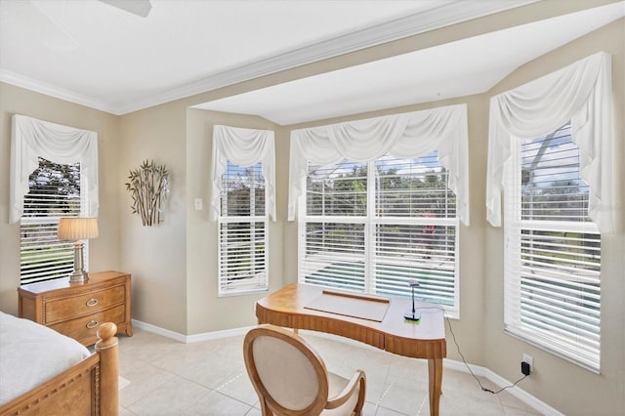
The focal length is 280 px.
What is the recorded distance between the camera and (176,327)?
311cm

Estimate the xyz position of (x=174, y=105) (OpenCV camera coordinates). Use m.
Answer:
(-1.51, -1.11, 3.09)

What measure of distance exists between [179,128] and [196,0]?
158cm

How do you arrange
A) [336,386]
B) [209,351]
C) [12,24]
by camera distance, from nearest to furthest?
[336,386] < [12,24] < [209,351]

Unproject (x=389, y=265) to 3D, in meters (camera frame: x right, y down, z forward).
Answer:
(0.79, 0.59, 2.91)

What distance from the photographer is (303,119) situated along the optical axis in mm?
3205

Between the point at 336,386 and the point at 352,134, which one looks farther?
the point at 352,134

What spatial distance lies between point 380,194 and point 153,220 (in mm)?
2516

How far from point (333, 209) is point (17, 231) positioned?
3.10 m

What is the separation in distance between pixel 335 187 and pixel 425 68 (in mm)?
1463

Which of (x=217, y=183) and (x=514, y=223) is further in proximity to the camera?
(x=217, y=183)

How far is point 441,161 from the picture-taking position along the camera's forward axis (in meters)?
2.54

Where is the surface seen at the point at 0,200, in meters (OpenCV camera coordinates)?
(-2.88, -0.07, 2.62)

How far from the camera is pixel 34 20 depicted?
1444 mm

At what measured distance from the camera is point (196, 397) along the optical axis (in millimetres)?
2158

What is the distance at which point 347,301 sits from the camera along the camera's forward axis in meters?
2.32

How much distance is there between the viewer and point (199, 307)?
3.09m

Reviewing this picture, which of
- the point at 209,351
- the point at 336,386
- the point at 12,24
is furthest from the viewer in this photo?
the point at 209,351

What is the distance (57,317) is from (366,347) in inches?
116

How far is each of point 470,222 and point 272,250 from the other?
2.08 m

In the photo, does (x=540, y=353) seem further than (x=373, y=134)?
No

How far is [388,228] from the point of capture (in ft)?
9.61

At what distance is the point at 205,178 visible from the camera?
3109 millimetres
